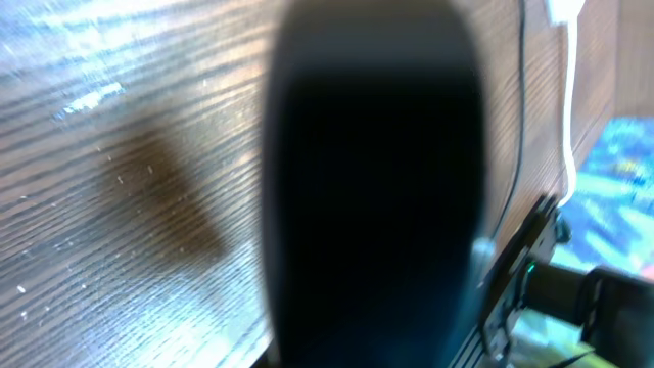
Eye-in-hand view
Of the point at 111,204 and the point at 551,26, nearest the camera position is the point at 111,204.
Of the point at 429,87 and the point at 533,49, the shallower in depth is the point at 429,87.
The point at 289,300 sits 0.22 meters from the camera.
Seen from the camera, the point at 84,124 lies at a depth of 0.13 meters.
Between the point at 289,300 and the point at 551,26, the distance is 0.47 meters.
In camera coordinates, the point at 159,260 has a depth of 0.16 meters.
